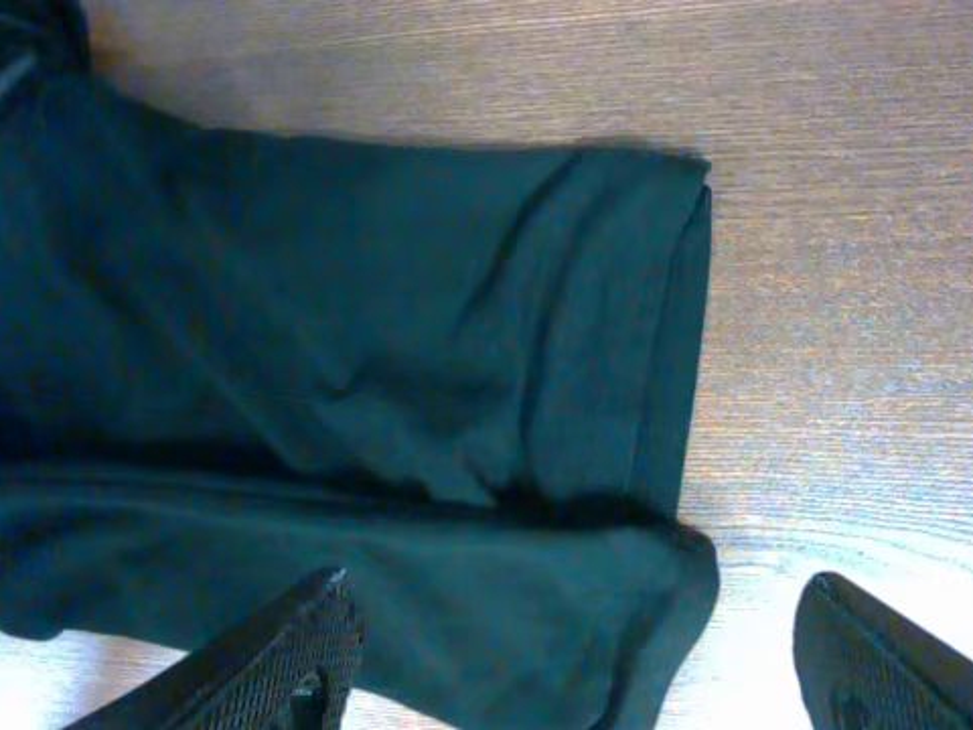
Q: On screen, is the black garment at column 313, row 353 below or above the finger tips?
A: above
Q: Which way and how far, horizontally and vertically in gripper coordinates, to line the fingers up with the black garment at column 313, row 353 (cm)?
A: left: 14.1; down: 6.9
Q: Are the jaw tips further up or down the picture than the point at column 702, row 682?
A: up
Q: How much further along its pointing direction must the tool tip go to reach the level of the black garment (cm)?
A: 24.7
